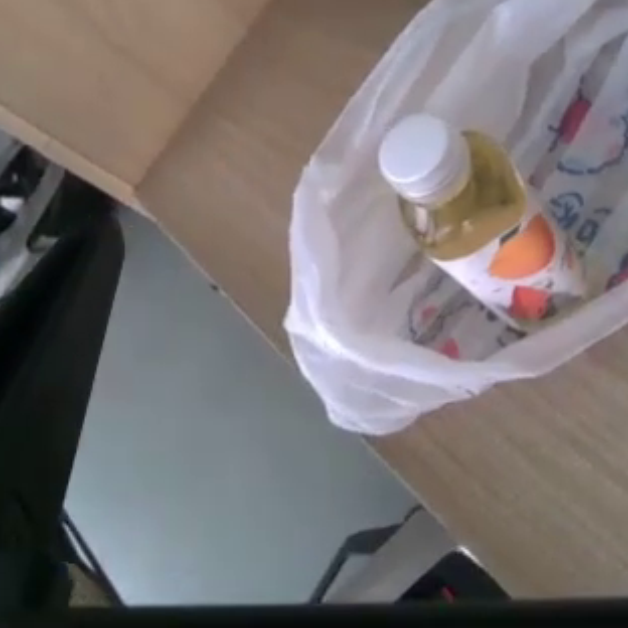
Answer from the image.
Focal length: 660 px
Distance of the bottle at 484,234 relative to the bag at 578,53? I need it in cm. 22.9cm
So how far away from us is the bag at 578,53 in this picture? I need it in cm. 47.3cm
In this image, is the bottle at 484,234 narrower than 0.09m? yes
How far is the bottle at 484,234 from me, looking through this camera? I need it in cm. 32.2cm
